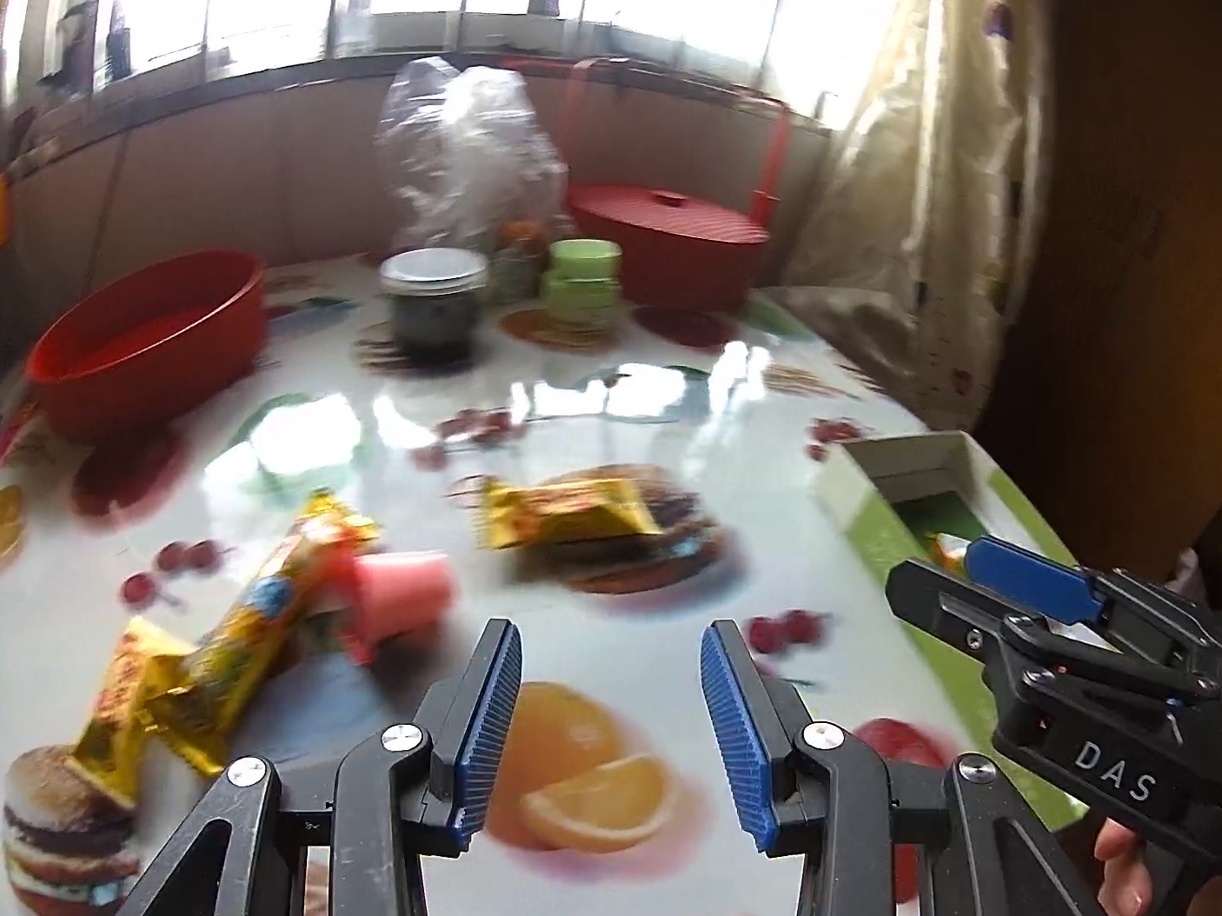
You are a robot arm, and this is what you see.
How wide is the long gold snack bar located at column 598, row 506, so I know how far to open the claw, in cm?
2.8cm
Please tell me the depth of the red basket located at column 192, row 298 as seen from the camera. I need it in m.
0.349m
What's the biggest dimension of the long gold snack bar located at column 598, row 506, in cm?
8.0cm
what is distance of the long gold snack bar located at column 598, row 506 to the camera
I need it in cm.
24.1cm
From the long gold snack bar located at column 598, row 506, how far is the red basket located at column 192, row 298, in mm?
426mm
